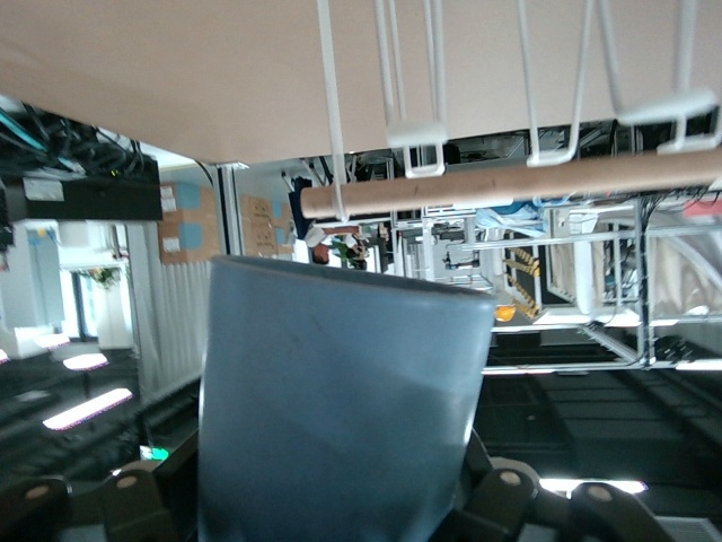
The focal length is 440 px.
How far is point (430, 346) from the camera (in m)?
0.099
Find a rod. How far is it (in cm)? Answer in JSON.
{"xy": [529, 183], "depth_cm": 17.9}
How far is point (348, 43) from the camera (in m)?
0.417
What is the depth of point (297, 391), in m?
0.097
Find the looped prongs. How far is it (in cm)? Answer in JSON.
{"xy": [413, 134], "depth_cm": 22.1}
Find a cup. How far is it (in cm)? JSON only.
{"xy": [339, 395], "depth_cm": 9.7}
